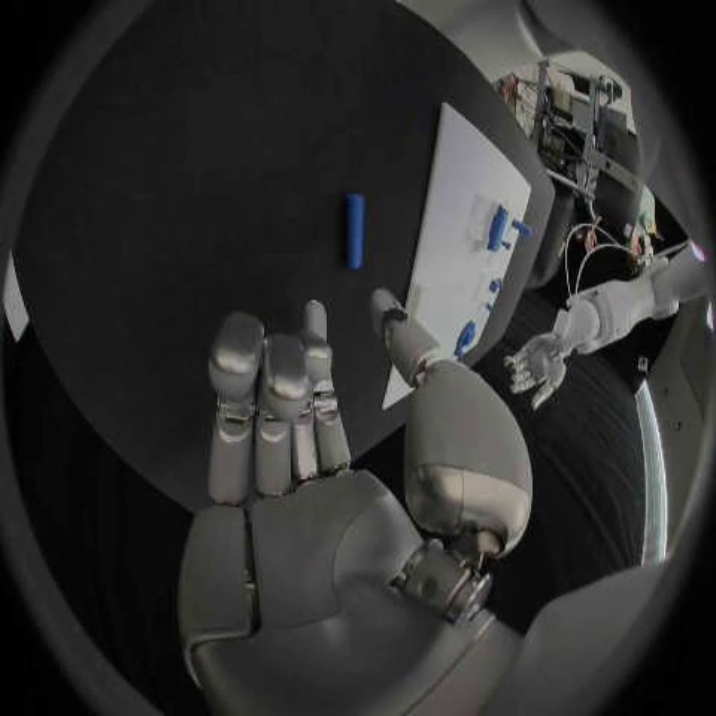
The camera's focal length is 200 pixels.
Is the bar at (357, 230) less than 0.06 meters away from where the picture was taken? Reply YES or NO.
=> NO
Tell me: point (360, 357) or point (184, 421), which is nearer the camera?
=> point (184, 421)
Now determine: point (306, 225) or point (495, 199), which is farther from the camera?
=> point (495, 199)
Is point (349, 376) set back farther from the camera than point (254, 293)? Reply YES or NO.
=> YES
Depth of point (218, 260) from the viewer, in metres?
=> about 0.120 meters
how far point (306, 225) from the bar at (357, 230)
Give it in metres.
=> about 0.041 meters
